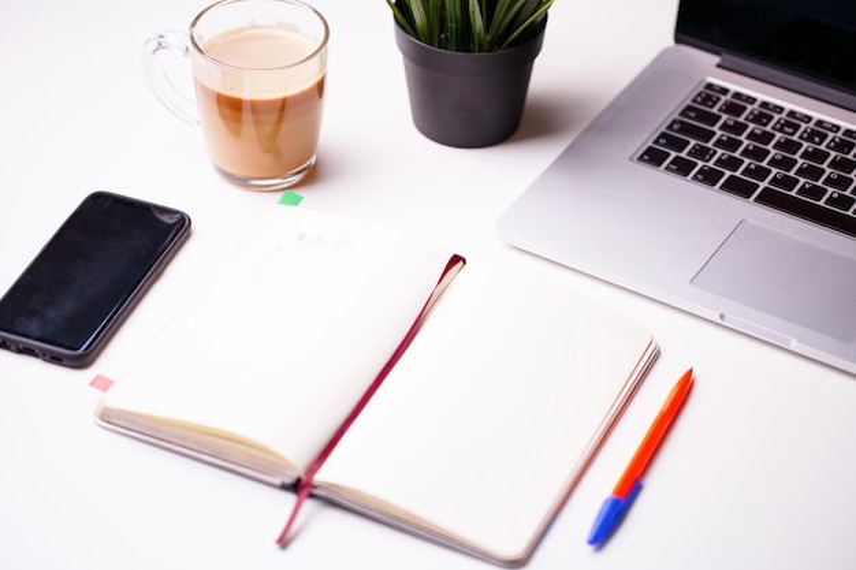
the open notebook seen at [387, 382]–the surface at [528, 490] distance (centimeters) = 10.5
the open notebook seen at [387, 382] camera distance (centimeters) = 94.2
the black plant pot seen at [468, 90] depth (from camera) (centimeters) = 109.6
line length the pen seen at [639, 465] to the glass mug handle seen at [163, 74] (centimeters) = 42.0
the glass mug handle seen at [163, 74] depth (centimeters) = 110.2
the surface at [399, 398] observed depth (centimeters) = 93.0
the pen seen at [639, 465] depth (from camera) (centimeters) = 92.9
